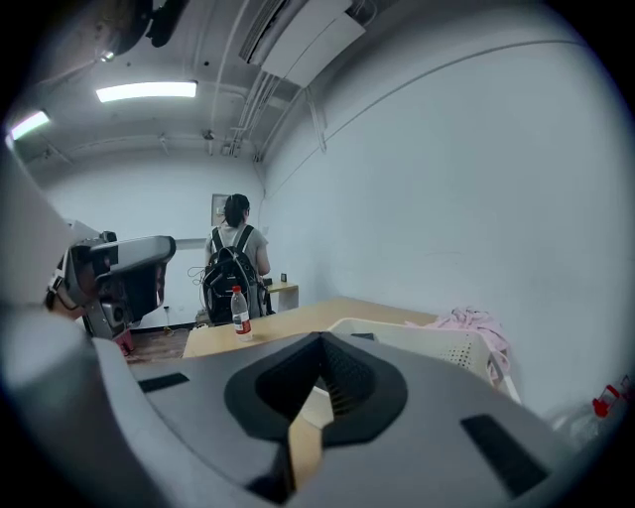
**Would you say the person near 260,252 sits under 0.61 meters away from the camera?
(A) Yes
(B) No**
B

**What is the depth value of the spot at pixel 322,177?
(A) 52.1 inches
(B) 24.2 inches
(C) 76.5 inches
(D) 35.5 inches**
A

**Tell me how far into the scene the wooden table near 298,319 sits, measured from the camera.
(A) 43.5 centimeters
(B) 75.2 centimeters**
B

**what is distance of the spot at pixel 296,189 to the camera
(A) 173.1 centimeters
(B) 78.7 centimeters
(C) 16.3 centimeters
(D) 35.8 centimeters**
A

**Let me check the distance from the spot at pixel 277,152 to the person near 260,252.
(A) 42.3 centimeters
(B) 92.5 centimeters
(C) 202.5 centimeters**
C

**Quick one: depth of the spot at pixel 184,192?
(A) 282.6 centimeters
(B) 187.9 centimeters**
B

